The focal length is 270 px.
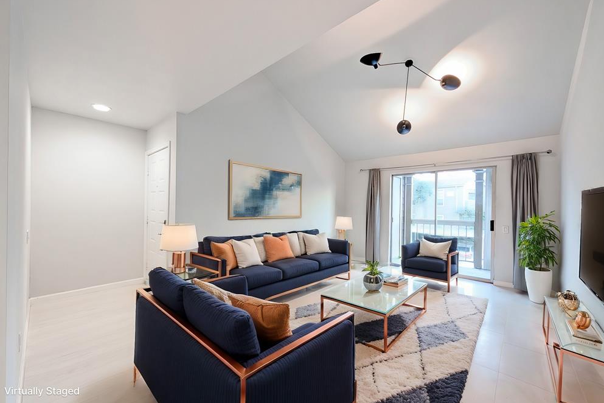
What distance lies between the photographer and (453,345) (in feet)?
8.11

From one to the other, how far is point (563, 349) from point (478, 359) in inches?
28.4

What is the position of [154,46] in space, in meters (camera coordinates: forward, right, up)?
(2.17, -1.19, 1.25)

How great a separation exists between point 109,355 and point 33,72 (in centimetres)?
273

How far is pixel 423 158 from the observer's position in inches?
214

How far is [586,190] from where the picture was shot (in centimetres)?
206

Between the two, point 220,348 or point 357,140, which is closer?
point 220,348

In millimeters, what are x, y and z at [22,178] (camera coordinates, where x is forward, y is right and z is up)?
(2049, -2143, 179)

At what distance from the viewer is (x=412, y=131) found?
498cm

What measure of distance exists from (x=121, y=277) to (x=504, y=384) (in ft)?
15.8

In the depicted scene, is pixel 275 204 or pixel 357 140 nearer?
pixel 275 204

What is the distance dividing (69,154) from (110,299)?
2.06 m

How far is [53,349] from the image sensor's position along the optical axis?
2.35m

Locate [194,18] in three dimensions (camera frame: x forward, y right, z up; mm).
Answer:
(1863, -747, 1266)

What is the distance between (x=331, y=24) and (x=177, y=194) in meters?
2.76

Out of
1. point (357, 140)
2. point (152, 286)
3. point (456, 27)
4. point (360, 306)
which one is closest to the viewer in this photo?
point (152, 286)

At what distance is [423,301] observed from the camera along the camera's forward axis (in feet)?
12.1

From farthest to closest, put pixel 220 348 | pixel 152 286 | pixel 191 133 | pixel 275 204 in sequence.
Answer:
1. pixel 275 204
2. pixel 191 133
3. pixel 152 286
4. pixel 220 348

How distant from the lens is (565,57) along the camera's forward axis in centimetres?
313

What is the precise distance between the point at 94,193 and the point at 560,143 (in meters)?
6.96

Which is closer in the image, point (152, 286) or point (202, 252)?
point (152, 286)

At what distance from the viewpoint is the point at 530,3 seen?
2707 millimetres

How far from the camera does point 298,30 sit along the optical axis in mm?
2004
